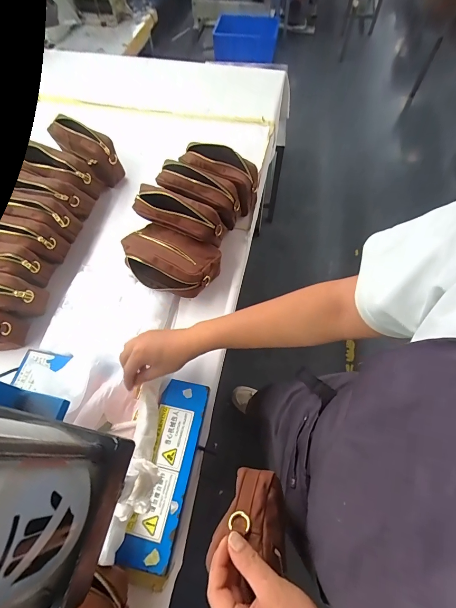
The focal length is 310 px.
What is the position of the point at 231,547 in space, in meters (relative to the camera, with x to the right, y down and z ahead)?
(0.003, 0.244, 0.307)

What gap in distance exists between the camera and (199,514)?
113.0 centimetres

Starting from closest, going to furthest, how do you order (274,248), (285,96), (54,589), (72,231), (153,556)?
(54,589), (153,556), (72,231), (285,96), (274,248)

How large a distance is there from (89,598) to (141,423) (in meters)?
0.205

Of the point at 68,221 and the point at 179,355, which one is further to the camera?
the point at 68,221

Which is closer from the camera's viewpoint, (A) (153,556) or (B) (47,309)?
(A) (153,556)

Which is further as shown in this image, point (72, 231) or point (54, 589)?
point (72, 231)

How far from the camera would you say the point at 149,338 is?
462mm

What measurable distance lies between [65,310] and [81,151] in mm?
380

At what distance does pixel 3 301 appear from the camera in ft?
1.759

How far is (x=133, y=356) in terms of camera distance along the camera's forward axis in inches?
17.53

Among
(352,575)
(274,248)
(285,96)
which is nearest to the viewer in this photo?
(352,575)

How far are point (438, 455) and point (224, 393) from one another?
3.723 ft

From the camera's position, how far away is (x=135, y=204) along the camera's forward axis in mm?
646

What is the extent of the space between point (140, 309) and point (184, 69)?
85.9 cm

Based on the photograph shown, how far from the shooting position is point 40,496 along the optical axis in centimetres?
10.9

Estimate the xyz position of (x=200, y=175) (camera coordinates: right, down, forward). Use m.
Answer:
(-0.056, -0.259, 0.621)

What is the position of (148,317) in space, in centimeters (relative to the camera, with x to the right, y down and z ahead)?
(-15.8, 2.7, 60.3)

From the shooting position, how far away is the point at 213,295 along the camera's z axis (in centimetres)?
65.9

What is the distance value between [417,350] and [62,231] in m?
0.690

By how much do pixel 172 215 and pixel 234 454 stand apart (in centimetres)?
99.2

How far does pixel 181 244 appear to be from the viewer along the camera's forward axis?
0.604m

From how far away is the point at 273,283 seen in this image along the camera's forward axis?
225.2cm
